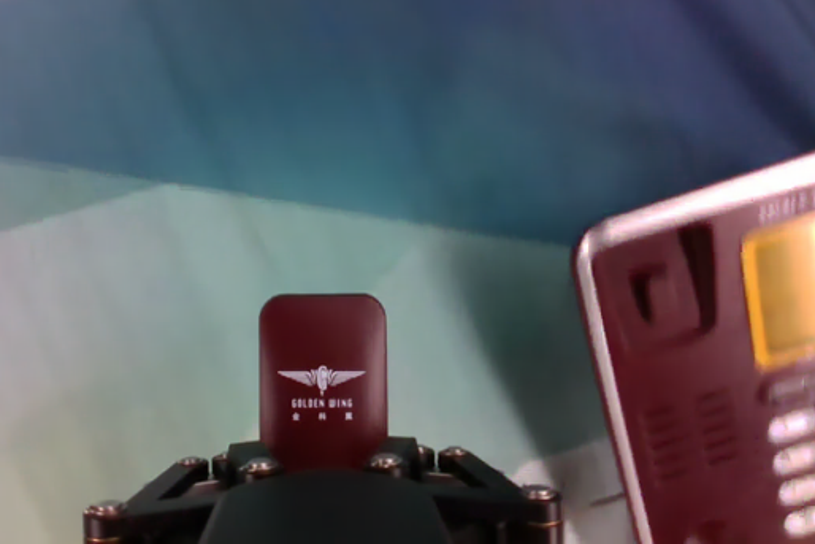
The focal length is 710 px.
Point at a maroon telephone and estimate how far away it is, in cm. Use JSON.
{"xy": [704, 267], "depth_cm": 32.9}
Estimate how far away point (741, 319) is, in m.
0.33
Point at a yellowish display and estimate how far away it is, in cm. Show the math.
Position in the image: (785, 251)
Edges: (785, 222), (785, 365)
Size in pixels = 365 − 222 = 143 px
Real size ≈ 6.8 cm
Depth = focal length × real size ÷ size in pixels = 710 × 6.8 ÷ 143 = 33.8 cm
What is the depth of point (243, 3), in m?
0.36
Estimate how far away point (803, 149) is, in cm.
37.7
